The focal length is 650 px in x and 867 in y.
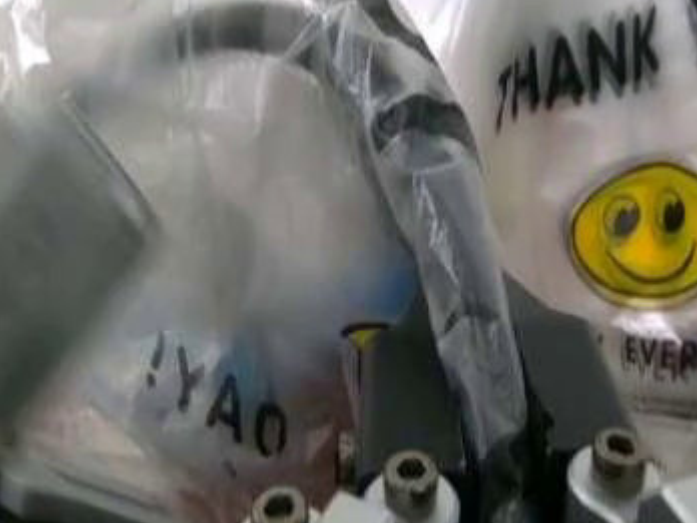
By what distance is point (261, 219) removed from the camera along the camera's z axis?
0.496 feet

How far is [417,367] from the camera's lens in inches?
4.33

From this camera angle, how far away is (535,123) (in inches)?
16.67

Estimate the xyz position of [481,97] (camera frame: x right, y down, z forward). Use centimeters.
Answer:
(7.9, -7.2, 38.2)

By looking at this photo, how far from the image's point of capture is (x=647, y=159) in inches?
14.79

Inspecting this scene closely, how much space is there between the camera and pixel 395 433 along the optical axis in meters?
0.099

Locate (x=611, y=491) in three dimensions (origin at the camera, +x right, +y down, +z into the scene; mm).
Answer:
(37, 24, 87)

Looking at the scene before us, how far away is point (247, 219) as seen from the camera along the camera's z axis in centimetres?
15.2

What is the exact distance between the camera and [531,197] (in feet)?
1.423

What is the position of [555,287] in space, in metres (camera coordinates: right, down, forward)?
(0.140, 0.013, 0.431)

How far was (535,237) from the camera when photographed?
0.437 meters

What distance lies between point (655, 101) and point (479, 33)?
4.22 inches

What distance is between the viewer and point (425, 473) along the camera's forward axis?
3.52 inches
